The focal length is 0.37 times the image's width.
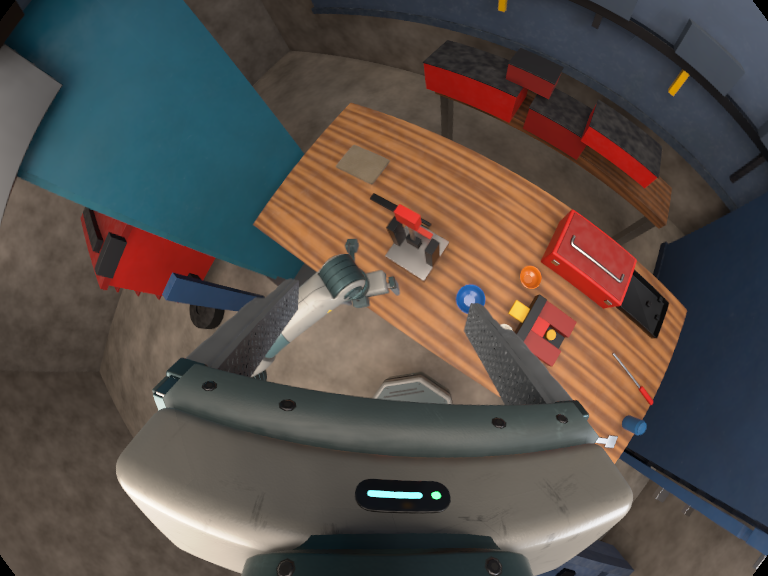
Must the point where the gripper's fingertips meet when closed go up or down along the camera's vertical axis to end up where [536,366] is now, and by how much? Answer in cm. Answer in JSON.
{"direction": "down", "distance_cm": 2.5}

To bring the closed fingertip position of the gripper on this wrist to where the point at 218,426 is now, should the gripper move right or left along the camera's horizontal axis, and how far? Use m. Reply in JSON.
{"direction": "left", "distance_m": 0.039}

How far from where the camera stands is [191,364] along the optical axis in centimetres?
8.4

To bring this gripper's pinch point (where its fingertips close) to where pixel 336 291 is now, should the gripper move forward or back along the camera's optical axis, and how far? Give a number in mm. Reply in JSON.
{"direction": "forward", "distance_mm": 285}

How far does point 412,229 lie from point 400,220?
0.249 ft

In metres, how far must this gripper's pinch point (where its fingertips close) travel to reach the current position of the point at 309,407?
0.143

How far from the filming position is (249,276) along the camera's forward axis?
7.292 feet

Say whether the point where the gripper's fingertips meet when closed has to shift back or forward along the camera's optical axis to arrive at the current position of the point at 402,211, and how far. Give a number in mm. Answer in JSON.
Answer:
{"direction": "forward", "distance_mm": 529}

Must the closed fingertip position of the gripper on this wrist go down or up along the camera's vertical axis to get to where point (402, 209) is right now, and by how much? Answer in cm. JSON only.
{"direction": "up", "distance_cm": 22.5}

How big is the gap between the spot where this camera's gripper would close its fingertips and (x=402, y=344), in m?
1.742

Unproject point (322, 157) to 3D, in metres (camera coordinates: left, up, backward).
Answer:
(0.306, 0.649, -1.277)

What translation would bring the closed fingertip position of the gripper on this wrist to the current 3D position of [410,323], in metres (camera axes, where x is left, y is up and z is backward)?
(-0.102, -0.122, -0.866)

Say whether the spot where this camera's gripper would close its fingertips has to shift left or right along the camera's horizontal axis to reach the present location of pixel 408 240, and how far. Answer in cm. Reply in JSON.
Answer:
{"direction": "right", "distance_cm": 8.3}

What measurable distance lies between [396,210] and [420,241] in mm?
220

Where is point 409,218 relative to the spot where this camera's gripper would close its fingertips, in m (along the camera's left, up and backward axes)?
(-0.068, 0.198, -0.522)

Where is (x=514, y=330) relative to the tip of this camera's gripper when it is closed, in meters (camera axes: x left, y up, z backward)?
(-0.501, -0.149, -0.787)

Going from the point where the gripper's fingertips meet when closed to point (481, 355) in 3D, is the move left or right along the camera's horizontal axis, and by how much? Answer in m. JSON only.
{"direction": "right", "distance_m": 0.062}

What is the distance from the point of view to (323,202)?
1.230 meters

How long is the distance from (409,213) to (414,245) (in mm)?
235

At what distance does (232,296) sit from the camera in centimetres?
174.3
